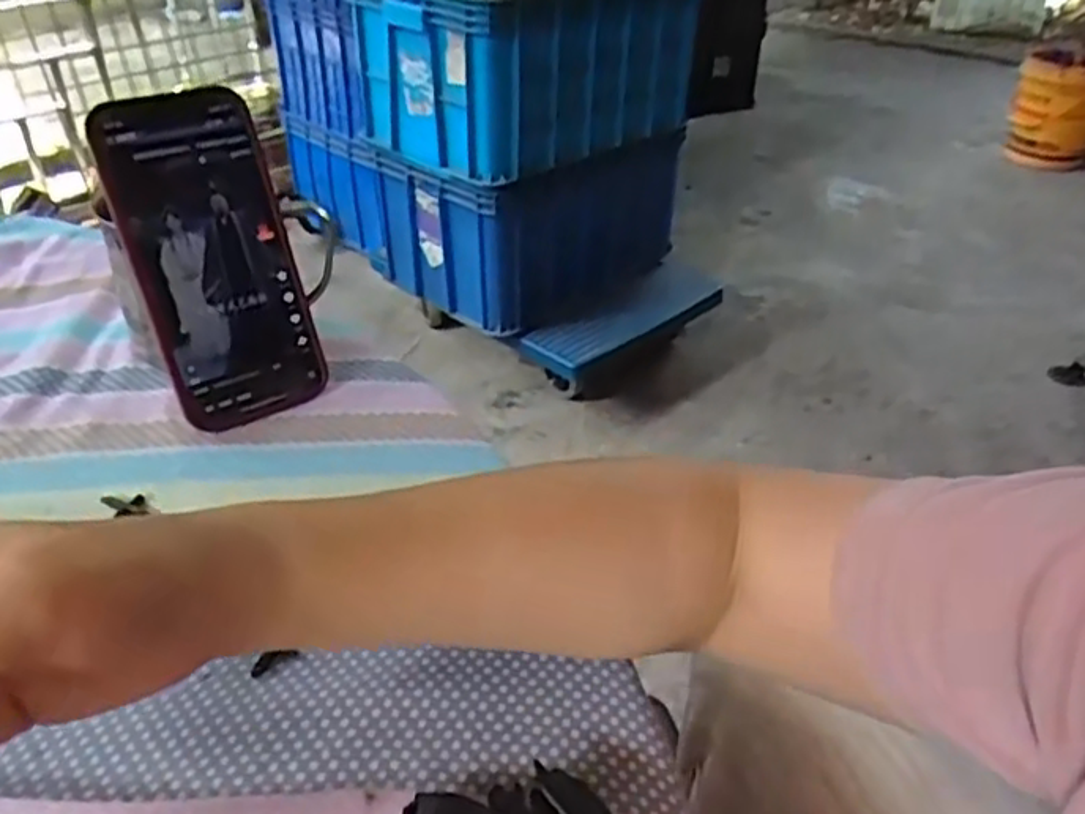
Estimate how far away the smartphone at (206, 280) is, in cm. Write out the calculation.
Edges: (157, 95), (272, 414)
Actual size across the line of sight: about 16.6 cm
Apparent size = sqrt((272 - 157)^2 + (414 - 95)^2) = 339 px
Focal length: about 880 px
Distance = focal length * actual size / apparent size = 880 * 16.6 / 339 = 43.1 cm
